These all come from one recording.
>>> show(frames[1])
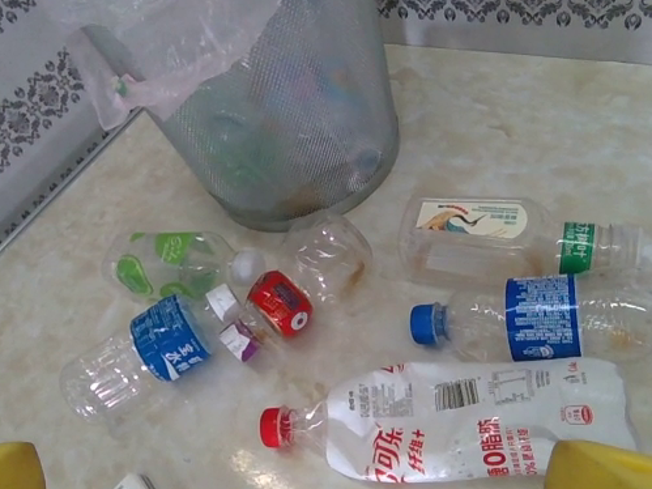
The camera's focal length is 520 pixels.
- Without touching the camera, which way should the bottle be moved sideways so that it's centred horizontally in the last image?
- left
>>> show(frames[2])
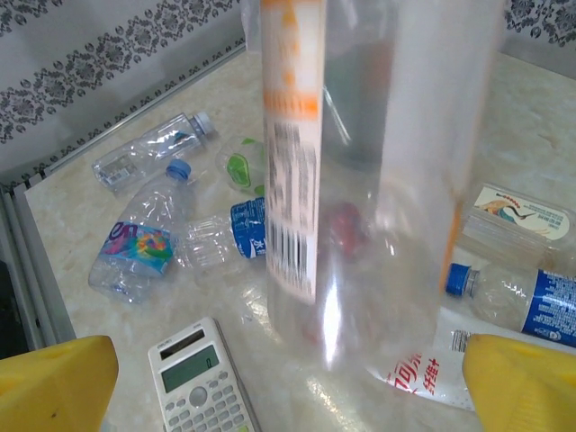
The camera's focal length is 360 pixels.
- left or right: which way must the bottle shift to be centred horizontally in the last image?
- right
